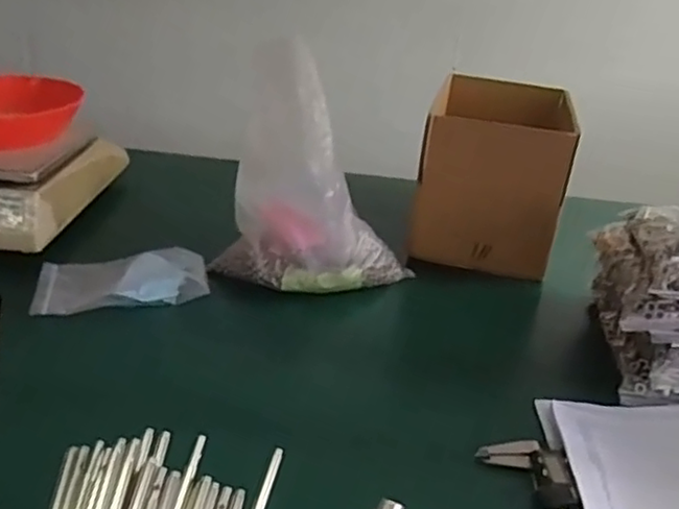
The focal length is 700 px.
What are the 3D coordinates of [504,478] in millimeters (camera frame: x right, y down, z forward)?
(129, 176, 549)

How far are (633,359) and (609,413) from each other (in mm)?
82

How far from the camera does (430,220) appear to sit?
0.84 m

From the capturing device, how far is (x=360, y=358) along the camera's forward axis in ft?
2.63

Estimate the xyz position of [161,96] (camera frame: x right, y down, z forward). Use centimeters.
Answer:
(-52.5, -46.6, 206.0)

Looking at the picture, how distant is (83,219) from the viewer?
918 mm

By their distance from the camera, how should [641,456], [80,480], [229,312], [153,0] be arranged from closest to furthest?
1. [80,480]
2. [641,456]
3. [229,312]
4. [153,0]

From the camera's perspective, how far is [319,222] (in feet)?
2.44

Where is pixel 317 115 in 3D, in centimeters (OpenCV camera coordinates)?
(-2.3, -14.4, 72.2)

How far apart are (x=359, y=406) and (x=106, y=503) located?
1.431ft

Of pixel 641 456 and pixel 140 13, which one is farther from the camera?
pixel 140 13

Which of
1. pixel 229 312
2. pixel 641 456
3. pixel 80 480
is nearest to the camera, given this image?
pixel 80 480

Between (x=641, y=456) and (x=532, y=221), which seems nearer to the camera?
(x=641, y=456)

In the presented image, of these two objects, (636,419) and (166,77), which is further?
(166,77)

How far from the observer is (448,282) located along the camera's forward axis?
2.778ft

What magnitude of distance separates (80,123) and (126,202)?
1.05 m

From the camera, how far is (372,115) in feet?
6.50

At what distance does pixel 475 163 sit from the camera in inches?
31.74

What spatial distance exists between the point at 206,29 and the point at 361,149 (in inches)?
22.46

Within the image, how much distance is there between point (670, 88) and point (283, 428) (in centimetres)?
83.6

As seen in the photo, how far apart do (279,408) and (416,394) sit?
0.506 feet

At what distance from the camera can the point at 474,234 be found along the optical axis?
32.92 inches

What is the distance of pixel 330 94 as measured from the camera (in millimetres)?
1973
